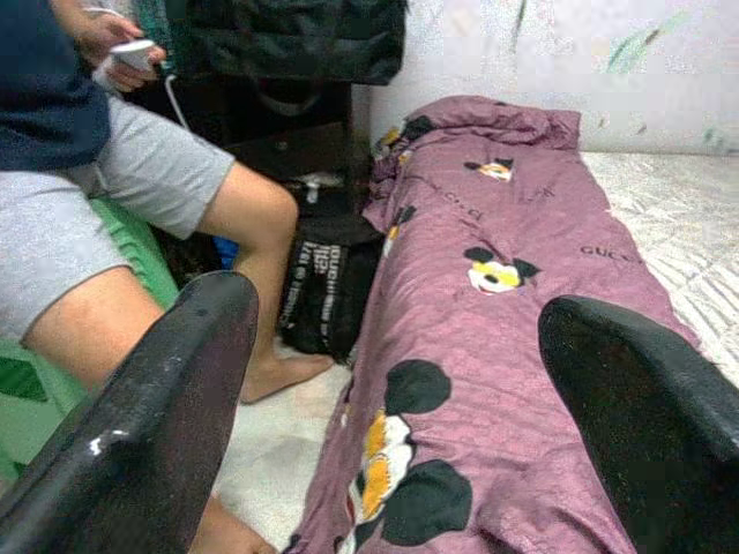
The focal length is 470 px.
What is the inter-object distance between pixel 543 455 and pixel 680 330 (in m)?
0.336

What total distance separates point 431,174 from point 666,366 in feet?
3.706

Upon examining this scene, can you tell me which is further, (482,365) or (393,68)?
(393,68)

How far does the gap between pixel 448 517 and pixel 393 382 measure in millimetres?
213

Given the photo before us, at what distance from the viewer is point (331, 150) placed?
3.706 ft

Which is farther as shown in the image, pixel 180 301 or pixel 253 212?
pixel 253 212

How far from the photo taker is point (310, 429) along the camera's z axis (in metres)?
1.055

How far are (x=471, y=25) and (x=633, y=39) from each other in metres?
0.440

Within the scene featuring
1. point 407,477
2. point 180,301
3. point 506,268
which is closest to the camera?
point 180,301

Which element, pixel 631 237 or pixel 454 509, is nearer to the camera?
pixel 454 509

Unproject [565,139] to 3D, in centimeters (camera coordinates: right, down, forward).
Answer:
(53.0, -37.8, 129.4)

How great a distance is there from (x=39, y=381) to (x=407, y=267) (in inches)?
24.53

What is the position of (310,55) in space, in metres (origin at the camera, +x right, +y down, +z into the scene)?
(-0.127, -0.450, 0.961)

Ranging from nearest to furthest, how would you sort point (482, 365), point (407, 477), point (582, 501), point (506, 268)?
1. point (582, 501)
2. point (407, 477)
3. point (482, 365)
4. point (506, 268)

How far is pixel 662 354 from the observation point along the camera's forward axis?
0.225 feet

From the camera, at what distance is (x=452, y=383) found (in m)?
0.595

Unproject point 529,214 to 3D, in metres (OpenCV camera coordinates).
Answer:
(0.329, -0.131, 0.989)

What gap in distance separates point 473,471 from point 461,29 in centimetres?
120.2

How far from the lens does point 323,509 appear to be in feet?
2.804

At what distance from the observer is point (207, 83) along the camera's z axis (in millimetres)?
1016

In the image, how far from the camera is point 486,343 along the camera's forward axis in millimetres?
656

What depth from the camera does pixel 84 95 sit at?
66.3 centimetres

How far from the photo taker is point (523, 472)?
441 mm
